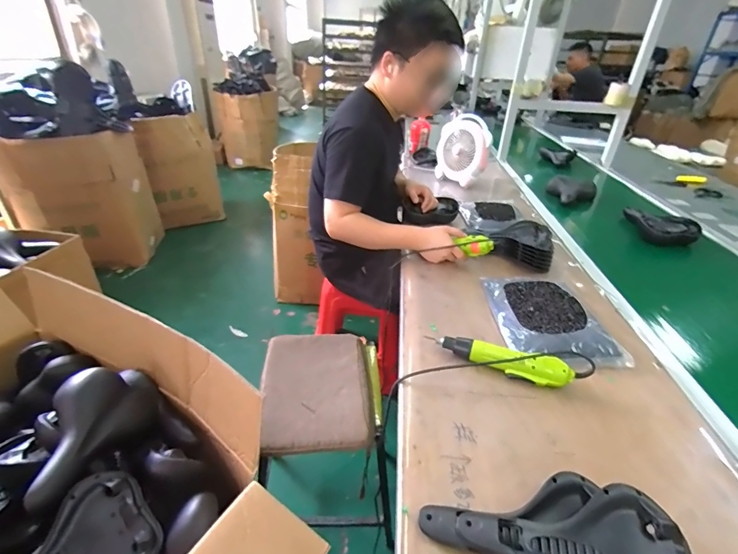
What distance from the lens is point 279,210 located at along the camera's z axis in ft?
6.19

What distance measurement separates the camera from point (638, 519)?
0.45m

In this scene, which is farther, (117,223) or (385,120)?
(117,223)

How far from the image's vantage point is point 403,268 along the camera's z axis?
1.03 meters

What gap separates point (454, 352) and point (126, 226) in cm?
211.6

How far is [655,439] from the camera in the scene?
602 mm

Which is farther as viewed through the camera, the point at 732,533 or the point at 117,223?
the point at 117,223

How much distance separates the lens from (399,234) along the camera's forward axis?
1.07 metres

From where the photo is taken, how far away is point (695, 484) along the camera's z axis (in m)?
0.53

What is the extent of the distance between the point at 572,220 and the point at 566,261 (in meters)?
1.38

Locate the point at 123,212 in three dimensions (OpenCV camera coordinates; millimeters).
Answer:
(-1348, -353, 2089)

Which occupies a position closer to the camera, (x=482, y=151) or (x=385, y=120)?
(x=385, y=120)

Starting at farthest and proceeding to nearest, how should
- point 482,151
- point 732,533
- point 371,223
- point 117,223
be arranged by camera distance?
point 117,223
point 482,151
point 371,223
point 732,533

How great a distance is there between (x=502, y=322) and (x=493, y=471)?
1.145ft

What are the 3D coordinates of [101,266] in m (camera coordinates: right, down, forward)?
(-1.539, -0.060, 2.186)

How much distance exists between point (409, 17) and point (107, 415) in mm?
1197

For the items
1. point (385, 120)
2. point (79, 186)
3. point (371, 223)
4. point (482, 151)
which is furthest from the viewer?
point (79, 186)

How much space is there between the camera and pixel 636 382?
27.59 inches

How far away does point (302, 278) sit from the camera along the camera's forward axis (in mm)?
2022

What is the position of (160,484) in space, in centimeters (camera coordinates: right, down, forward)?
(-41.5, 41.3, 75.6)

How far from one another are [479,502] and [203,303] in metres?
1.99

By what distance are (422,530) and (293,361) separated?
558 mm

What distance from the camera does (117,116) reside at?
2175 millimetres
